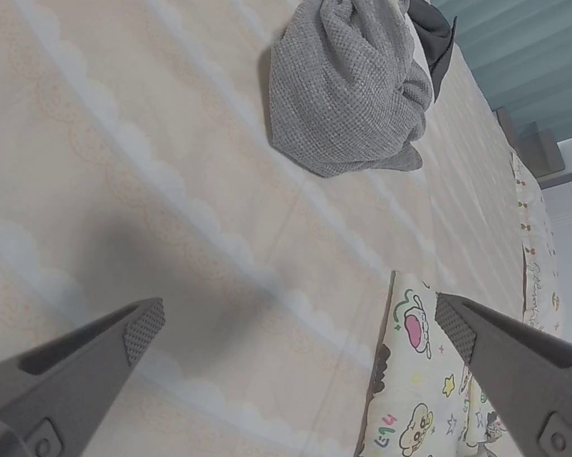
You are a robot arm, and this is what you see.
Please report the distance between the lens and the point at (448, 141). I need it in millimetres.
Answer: 467
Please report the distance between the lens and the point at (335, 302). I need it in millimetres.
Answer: 222
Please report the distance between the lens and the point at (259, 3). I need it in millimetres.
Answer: 214
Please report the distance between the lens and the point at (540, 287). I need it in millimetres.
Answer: 721
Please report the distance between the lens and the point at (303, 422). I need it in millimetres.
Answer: 184
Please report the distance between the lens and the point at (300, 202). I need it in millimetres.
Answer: 215
